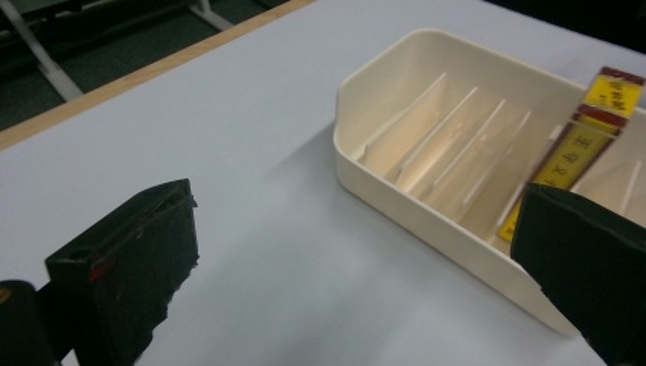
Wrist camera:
Camera-wise, point (206, 205) or the pale blue table at pixel (252, 138), which is closer?
Point (206, 205)
Could you check if point (157, 102) is closer to the camera than 91 centimetres? (Y/N)
Y
How far is it from the pale blue table at pixel (252, 138) over to point (255, 319)? A rough figure will do. Say it as you would aloud.
Eighteen centimetres
Is point (206, 311) or point (264, 171) the nearer one?
Point (206, 311)
What's the camera depth reading for point (255, 319)? A rough figure will do. Say it as you would aloud.
Twenty-three centimetres
